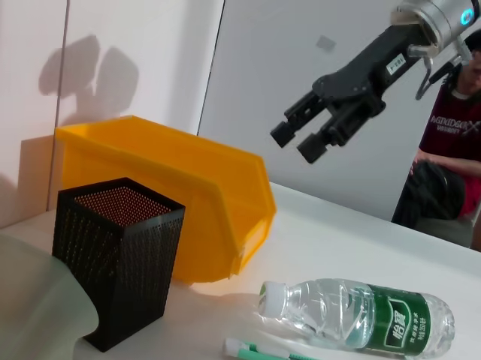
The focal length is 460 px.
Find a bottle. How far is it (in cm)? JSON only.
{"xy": [351, 314], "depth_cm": 40.4}
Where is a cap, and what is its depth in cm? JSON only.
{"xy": [273, 294], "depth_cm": 40.6}
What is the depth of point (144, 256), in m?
0.351
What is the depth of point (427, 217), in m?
1.950
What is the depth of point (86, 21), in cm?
51.7
